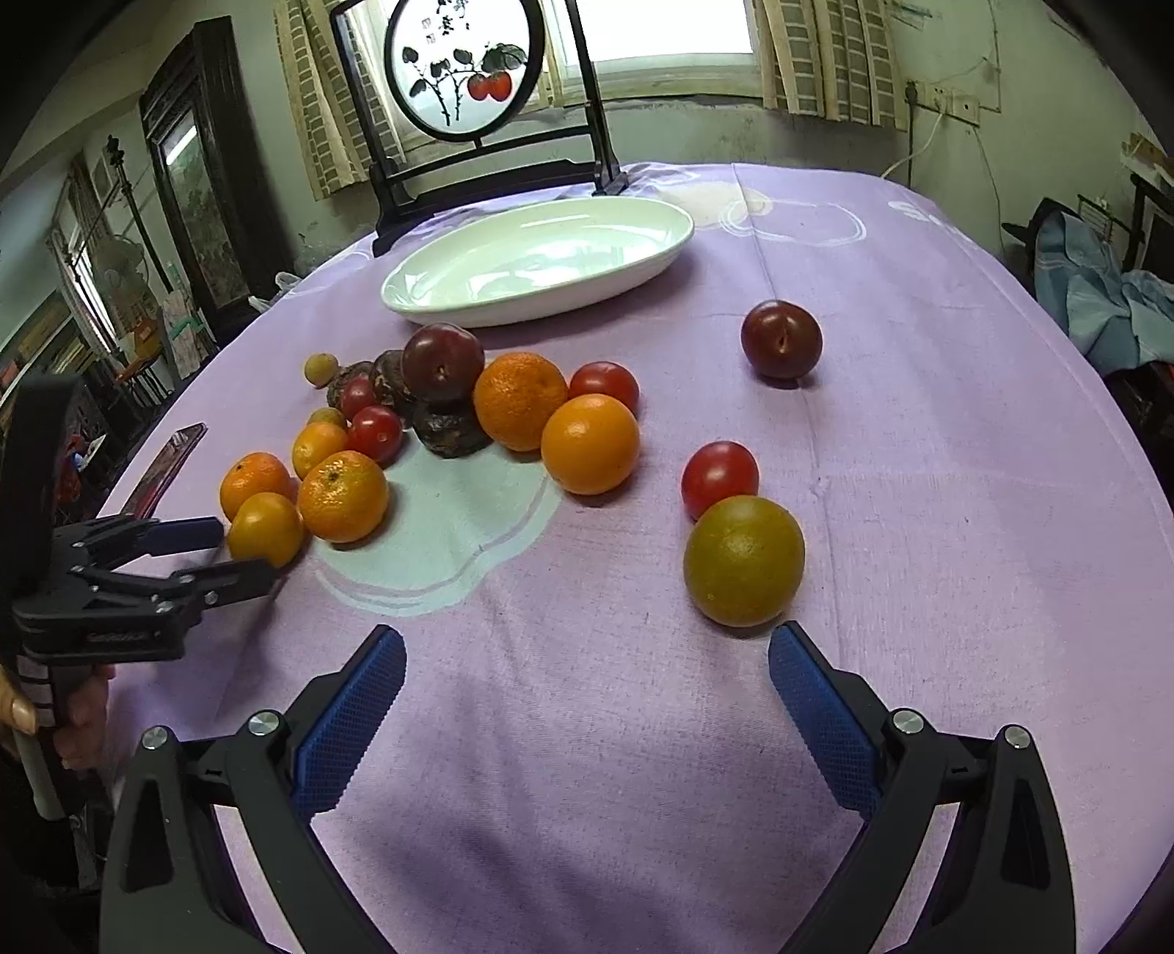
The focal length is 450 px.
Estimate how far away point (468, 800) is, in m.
0.111
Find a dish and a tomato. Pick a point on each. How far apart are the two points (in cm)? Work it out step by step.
Dish: pixel (527, 263), depth ≈ 35.6 cm
Tomato: pixel (723, 468), depth ≈ 14.8 cm
Offset in the image plane ≈ 22.1 cm
Depth offset = 35.6 - 14.8 = 20.8 cm
Distance = √(offset in the image plane² + depth offset²) = √(22.1² + 20.8²) = 30.3 cm
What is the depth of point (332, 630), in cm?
15.8
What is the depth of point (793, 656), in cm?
9.6
